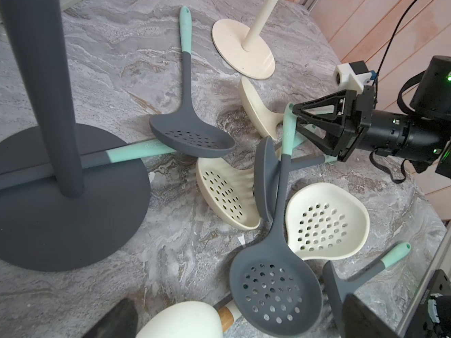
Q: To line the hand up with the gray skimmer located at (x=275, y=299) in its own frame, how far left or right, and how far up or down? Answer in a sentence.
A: The sideways and vertical offset from the gripper's axis to the gray skimmer located at (x=275, y=299) is 38 mm to the right and 129 mm down.
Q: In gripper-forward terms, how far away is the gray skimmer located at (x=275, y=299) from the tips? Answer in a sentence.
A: In the gripper's forward direction, the gap from the tips to the gray skimmer located at (x=275, y=299) measures 97 mm.
